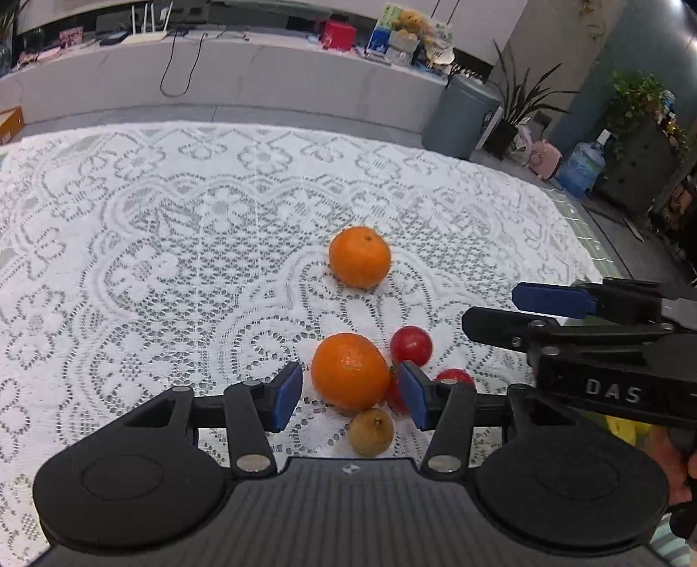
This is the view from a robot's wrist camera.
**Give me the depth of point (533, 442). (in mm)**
60

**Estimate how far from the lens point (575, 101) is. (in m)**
1.575

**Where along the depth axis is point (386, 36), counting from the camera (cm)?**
119.9

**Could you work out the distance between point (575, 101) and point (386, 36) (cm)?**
146.1

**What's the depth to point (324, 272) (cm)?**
25.1

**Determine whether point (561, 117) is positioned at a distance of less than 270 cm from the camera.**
yes

